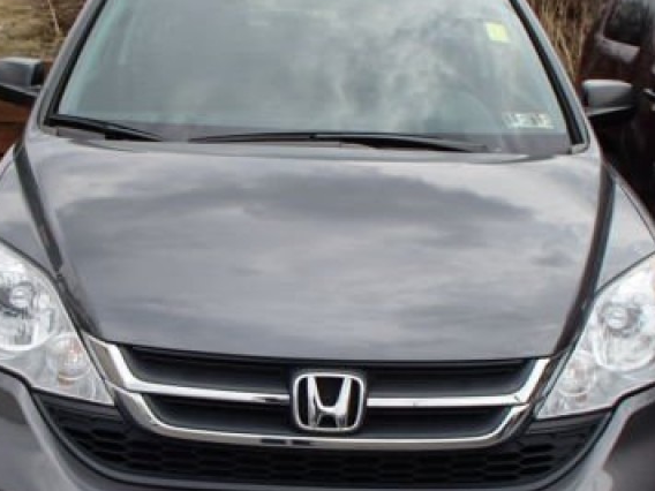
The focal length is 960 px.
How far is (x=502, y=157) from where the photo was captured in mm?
2568

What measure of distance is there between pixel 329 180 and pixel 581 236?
1.95 feet

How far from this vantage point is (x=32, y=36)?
9.77 meters

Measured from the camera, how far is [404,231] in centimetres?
212

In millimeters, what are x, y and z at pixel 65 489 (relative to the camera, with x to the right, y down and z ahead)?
(-494, 459, 1764)

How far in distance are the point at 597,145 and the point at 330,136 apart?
78 cm

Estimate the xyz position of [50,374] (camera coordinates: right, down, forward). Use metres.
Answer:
(-0.55, 0.25, 1.85)

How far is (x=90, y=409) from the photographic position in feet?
5.97

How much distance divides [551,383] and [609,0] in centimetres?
417

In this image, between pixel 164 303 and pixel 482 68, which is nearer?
pixel 164 303

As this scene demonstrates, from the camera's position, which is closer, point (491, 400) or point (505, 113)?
point (491, 400)

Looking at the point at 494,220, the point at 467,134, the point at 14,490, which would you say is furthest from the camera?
the point at 467,134

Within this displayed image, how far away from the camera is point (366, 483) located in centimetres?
184

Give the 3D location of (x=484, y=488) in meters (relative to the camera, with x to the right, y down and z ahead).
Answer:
(0.30, 0.47, 1.85)

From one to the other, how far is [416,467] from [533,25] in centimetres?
178

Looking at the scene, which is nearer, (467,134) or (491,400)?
(491,400)

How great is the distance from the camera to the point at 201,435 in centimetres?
179

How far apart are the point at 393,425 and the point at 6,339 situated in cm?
80

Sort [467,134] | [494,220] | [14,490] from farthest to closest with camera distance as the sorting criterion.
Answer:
[467,134], [494,220], [14,490]

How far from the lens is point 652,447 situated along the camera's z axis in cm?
192

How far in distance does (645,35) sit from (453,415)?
11.7ft

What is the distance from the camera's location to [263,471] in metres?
1.83

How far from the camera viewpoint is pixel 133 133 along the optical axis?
2557 millimetres
